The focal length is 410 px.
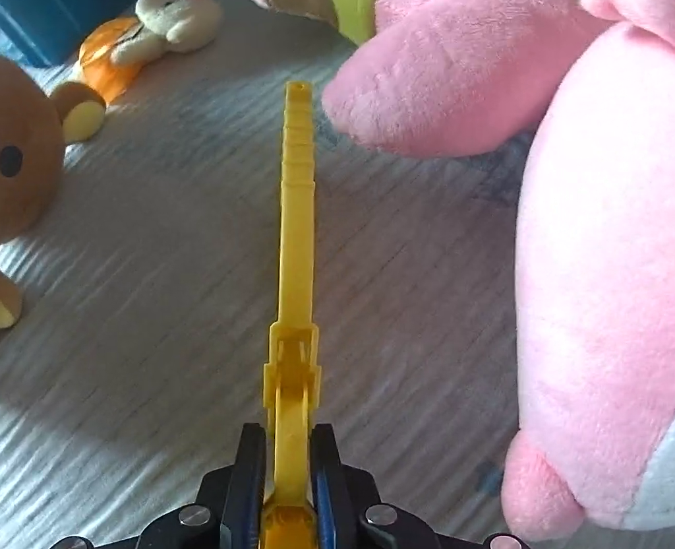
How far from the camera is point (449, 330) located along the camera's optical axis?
143mm

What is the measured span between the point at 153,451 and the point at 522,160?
20.1 cm

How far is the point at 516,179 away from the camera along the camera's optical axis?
169mm

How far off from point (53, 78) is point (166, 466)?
302 millimetres

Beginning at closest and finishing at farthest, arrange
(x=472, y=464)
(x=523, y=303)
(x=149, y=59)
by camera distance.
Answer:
(x=523, y=303) → (x=472, y=464) → (x=149, y=59)

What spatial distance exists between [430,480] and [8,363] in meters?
0.196

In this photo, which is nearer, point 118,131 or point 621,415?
point 621,415

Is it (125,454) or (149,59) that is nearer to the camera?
(125,454)

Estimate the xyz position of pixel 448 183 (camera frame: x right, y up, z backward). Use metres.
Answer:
(0.048, 0.040, -0.169)

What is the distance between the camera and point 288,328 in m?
0.106

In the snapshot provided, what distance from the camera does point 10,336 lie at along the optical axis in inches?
6.00

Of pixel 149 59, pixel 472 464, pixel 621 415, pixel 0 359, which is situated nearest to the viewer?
pixel 621 415

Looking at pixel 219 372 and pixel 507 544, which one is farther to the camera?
pixel 219 372

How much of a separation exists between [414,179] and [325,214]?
1.62 inches

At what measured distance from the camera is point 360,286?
0.498 ft

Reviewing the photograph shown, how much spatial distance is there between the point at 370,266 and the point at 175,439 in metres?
0.098

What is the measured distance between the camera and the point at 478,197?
16.5 centimetres

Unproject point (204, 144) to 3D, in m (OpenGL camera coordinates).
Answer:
(-0.063, 0.065, -0.186)

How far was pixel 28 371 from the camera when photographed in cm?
14.5

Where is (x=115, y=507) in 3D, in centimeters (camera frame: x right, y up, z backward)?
(-8.5, -8.9, -12.1)

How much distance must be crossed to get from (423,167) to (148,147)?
13.6cm

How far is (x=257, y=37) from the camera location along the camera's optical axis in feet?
0.725

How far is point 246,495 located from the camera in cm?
7.6
